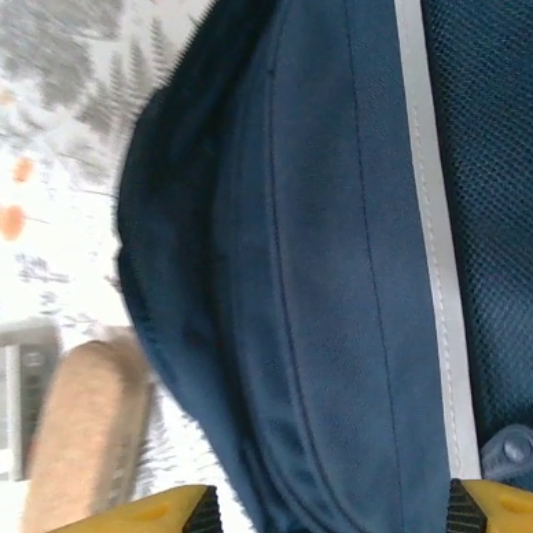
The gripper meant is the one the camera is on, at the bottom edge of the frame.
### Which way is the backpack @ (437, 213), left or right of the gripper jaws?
right

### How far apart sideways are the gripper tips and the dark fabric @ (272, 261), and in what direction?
left by 2.0 cm

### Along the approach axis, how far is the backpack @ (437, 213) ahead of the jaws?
9.5 cm

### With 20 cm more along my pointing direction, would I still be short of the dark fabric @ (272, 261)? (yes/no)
no

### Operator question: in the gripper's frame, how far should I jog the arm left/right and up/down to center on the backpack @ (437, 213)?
right by 3.4 cm, up by 2.6 cm

